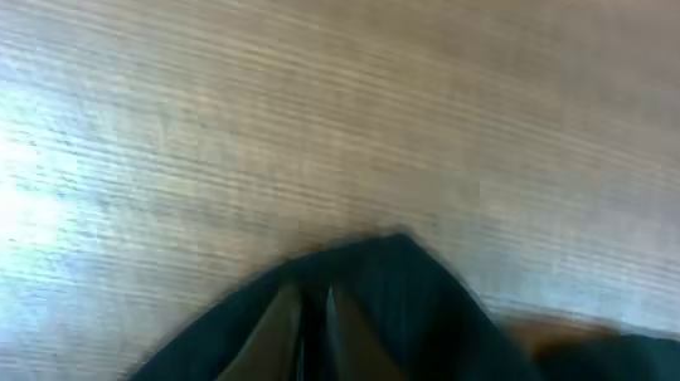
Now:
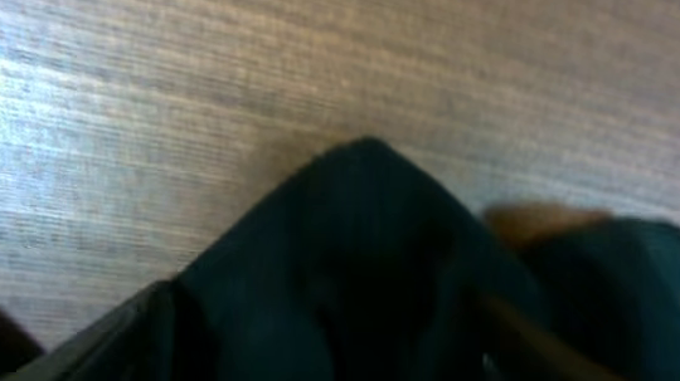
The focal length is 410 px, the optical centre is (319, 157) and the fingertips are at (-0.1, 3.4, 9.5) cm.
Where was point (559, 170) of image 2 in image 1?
[553, 280]
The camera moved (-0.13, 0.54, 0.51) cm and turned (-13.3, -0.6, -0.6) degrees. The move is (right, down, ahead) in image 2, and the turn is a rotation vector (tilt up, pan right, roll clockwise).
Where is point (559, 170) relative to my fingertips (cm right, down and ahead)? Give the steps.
Match in image 1: (553, 280)
Lens distortion: small, but there's too little parallax to triangulate reliably
Depth by eye ≈ 13.2 cm
Right of the camera = (x - centre x) × depth / focal length = (559 - 319) × 13.2 / 410 = 7.7 cm
Down from the camera = (y - centre y) × depth / focal length = (170 - 157) × 13.2 / 410 = 0.4 cm
From the fingertips = (right, down, depth) - fingertips = (7.7, 0.4, 13.2) - (-0.1, 3.4, 9.5) = (7.8, -3.0, 3.7) cm
Between the fingers? no
